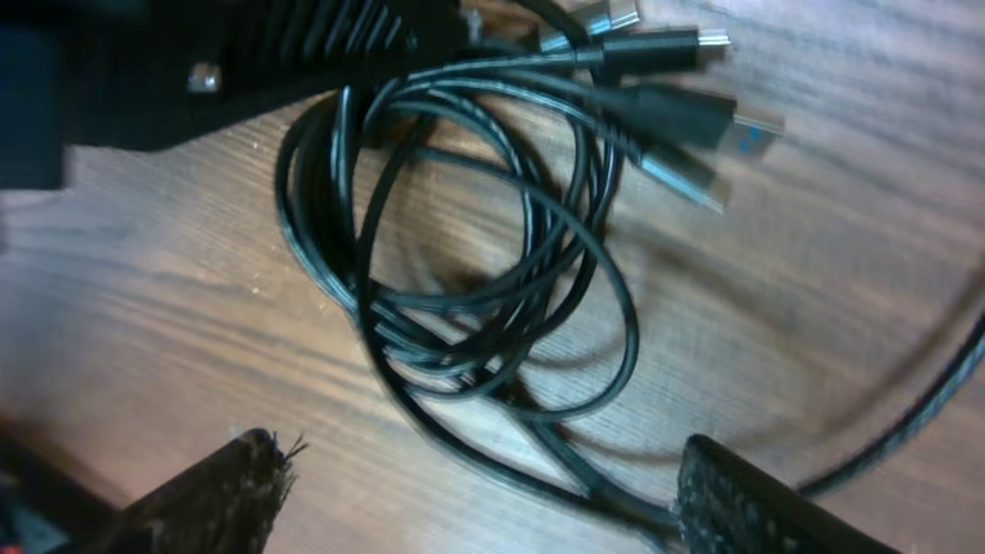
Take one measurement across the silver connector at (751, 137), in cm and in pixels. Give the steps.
Actual span ≈ 1.3 cm
Endpoints: (746, 156), (760, 109)
Apparent span = √((760 − 746)² + (156 − 109)²) = 49 px
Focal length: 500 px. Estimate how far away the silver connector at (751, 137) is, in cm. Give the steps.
Distance = focal length × actual span ÷ apparent span = 500 × 1.3 ÷ 49 = 13.3 cm
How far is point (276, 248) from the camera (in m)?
0.21
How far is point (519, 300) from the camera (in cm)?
16.3
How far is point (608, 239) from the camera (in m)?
0.16
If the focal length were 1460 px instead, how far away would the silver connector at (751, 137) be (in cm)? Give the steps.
Distance = focal length × actual span ÷ apparent span = 1460 × 1.3 ÷ 49 = 38.7 cm
